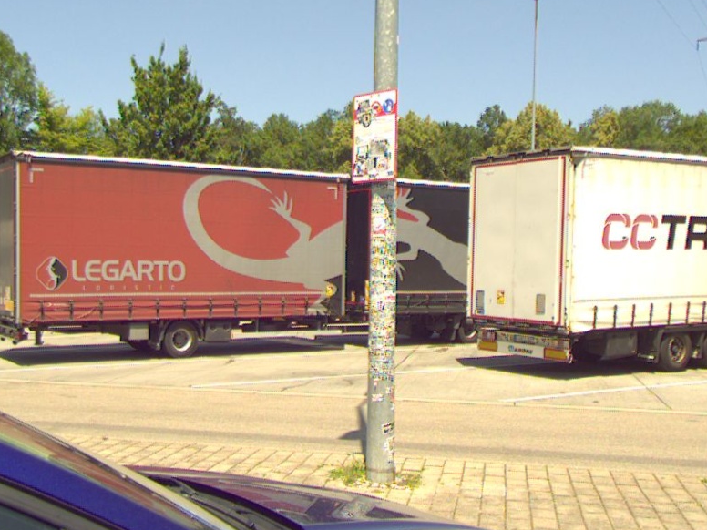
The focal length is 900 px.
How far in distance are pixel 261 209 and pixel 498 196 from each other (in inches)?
214

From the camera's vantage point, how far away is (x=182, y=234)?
1885 centimetres

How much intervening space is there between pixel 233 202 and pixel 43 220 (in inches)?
168

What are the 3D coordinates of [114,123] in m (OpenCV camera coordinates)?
(-12.18, -6.91, 44.81)

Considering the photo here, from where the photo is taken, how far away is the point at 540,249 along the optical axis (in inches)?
655

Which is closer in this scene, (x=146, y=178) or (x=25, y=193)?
(x=25, y=193)

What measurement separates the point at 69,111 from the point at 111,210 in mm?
27959

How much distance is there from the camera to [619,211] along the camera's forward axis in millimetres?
17102

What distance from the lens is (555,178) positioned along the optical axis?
16009 millimetres

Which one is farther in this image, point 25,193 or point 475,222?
point 475,222

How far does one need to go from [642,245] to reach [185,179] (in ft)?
30.2

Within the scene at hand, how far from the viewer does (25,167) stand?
1678 cm

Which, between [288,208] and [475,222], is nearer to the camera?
[475,222]

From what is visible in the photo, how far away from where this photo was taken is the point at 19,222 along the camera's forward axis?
16796 mm

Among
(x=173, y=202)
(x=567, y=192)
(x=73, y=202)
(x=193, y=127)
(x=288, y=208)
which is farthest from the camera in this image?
(x=193, y=127)

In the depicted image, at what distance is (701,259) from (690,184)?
57.5 inches

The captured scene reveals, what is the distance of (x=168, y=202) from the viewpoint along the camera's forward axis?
18647 millimetres

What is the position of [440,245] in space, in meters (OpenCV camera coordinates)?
(2.14, -0.46, 23.09)

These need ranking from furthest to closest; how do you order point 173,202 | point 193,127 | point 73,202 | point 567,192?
point 193,127
point 173,202
point 73,202
point 567,192

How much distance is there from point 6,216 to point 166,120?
88.8ft

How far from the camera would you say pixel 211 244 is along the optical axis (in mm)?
19220

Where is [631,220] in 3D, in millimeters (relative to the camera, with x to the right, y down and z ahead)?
(5108, -769, 17371)

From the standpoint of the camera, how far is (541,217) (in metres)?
16.6
